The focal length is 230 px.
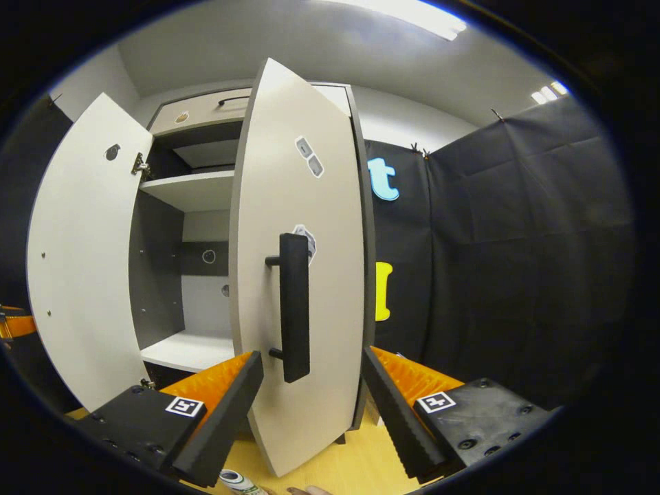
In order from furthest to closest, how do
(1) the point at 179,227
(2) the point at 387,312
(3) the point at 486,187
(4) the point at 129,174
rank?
1. (2) the point at 387,312
2. (3) the point at 486,187
3. (1) the point at 179,227
4. (4) the point at 129,174

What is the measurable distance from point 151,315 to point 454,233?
1245 mm

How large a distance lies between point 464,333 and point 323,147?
107.5cm

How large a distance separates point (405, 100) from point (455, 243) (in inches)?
77.20

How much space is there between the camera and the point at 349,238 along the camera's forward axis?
34.8 centimetres

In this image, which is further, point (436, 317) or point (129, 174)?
point (436, 317)

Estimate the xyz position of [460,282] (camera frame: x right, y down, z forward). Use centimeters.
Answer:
(64.1, 18.8, 92.8)

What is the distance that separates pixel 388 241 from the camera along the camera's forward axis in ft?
3.522

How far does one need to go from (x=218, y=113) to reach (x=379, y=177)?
2.975 feet

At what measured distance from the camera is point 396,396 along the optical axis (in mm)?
76

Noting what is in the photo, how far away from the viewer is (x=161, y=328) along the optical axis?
40.0 centimetres

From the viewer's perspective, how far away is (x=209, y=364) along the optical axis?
335mm

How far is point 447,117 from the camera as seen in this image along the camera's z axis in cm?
185.0

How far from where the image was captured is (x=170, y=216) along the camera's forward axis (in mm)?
493

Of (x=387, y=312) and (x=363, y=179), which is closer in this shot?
(x=363, y=179)

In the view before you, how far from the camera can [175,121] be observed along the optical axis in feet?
1.168

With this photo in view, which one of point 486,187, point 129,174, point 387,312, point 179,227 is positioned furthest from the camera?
point 387,312

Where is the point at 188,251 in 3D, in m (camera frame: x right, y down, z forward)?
(-0.412, 0.010, 0.549)

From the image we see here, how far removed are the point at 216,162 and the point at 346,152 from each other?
451mm

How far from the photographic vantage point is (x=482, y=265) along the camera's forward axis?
0.817m

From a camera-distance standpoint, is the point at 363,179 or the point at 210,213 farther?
the point at 210,213

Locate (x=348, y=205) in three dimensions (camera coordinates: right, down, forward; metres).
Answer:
(0.032, -0.079, 0.356)

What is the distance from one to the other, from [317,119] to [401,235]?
2.930 ft
